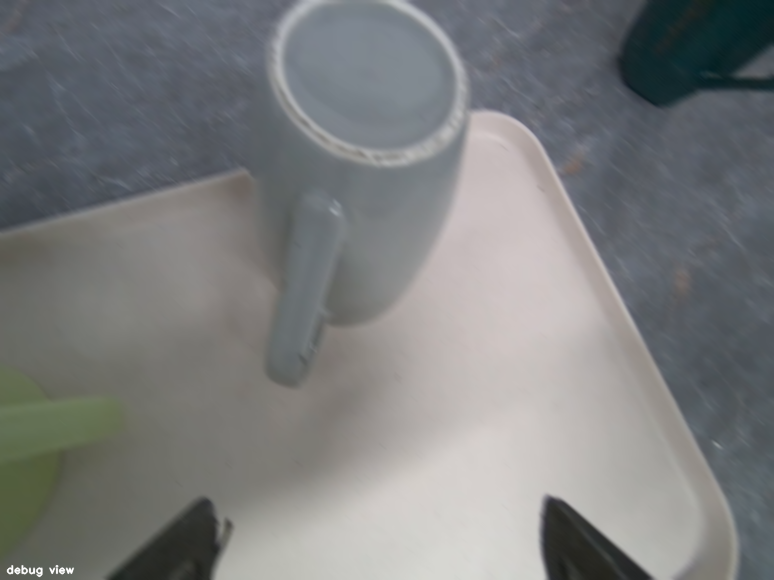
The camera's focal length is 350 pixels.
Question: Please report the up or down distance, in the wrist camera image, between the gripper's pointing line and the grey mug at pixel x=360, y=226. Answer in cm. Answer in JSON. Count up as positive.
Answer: {"up_cm": 6.5}

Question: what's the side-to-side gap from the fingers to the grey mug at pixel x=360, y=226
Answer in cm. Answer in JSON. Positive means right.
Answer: {"right_cm": -0.6}

